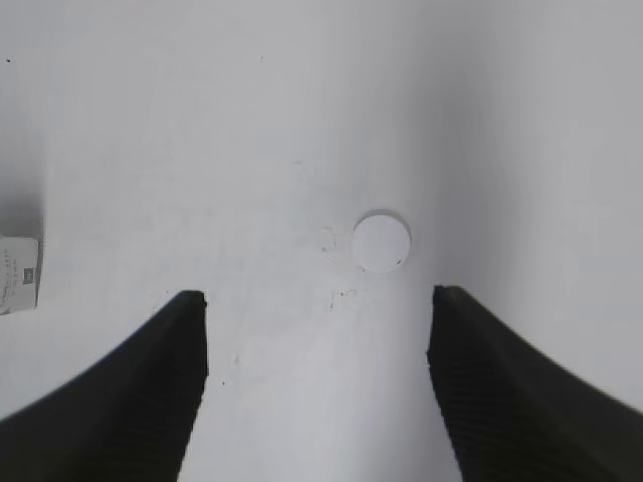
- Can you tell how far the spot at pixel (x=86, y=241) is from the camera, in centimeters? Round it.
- About 36 centimeters.
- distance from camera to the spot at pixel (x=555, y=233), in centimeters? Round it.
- About 31 centimeters.
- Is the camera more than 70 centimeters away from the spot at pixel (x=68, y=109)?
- No.
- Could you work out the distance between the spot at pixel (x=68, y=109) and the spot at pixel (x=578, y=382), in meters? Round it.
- About 0.37 meters.
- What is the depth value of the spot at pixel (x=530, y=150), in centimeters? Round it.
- About 31 centimeters.
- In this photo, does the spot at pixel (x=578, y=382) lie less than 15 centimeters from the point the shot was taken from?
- Yes.
